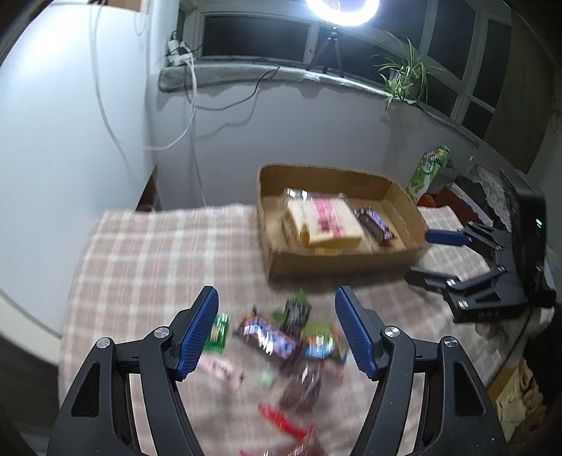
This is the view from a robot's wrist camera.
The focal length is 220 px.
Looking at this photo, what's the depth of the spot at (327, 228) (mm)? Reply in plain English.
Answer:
Looking through the camera, the spot at (327, 228) is about 281 mm away.
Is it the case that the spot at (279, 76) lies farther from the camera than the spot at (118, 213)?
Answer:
Yep.
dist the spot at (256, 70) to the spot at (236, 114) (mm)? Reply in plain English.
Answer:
Straight-line distance, the spot at (256, 70) to the spot at (236, 114): 155 mm.
